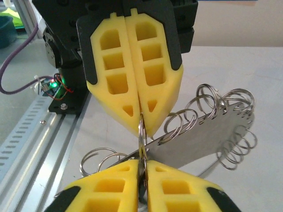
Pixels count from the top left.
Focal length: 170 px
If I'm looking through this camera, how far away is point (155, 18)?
Depth: 90 millimetres.
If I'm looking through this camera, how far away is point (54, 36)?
Depth: 312 millimetres.
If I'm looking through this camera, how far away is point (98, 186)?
Depth: 66 millimetres.
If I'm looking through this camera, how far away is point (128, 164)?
Depth: 82 millimetres.
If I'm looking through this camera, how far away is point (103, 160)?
Depth: 278 millimetres.
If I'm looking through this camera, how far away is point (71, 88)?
Depth: 402 millimetres.
